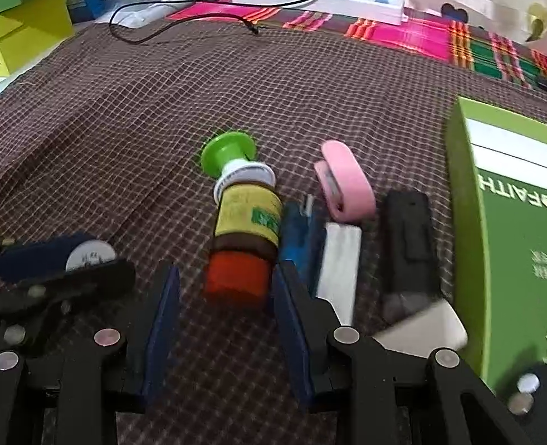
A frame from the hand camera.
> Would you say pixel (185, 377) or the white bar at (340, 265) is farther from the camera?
white bar at (340, 265)
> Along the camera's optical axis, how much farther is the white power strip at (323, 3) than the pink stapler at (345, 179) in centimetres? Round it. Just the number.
22
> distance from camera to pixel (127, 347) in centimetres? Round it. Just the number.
8
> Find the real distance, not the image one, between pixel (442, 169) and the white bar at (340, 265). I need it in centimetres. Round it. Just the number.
11
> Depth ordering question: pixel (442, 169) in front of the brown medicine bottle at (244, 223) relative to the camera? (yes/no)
no
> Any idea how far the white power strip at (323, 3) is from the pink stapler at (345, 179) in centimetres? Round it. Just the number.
35
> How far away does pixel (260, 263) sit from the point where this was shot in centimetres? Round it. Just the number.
14
